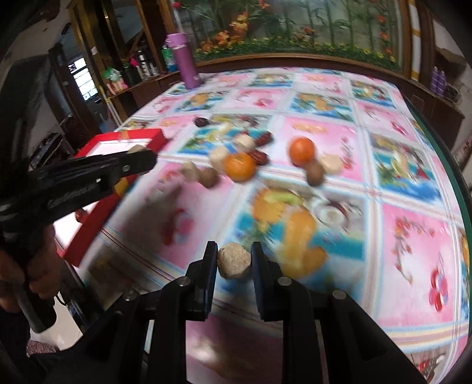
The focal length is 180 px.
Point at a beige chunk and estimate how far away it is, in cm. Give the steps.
Position in the image: (233, 260)
Endpoints: (233, 242), (233, 278)
Size in pixels = 278 - 242 = 36 px
Physical size ≈ 2.4 cm
Distance = focal length × physical size / size in pixels = 180 × 2.4 / 36 = 12.0 cm
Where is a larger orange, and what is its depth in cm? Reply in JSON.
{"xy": [302, 151], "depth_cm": 18.0}
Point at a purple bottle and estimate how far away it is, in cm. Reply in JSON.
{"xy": [185, 69], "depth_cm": 47.5}
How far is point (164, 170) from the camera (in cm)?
24.7
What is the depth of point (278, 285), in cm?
7.5
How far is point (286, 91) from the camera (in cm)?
35.9
